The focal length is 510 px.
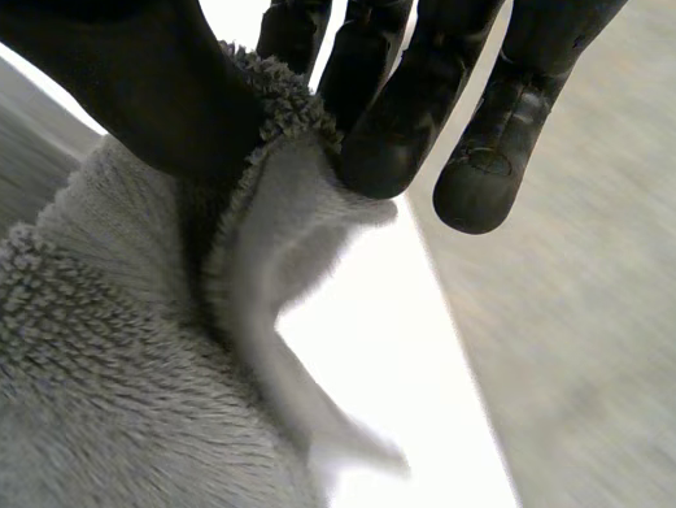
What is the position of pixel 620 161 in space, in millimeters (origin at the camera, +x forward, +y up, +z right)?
(615, 109, 334)

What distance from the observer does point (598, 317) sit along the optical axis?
0.585 meters

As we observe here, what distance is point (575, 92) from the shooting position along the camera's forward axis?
0.668 m

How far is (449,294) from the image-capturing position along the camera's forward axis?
2.258 ft

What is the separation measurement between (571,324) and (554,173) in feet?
0.625

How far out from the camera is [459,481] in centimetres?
48.8

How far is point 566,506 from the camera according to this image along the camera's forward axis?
0.555 m

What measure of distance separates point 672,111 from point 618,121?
0.055 meters

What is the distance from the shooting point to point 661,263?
22.29 inches

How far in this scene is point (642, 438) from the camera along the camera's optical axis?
53.5 cm

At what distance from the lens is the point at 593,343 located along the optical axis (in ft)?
1.906

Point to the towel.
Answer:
(95,356)

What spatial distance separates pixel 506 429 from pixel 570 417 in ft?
0.231

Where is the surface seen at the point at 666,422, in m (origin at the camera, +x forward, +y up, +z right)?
(0.528, -0.167, 0.325)

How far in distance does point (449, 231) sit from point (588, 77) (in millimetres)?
265
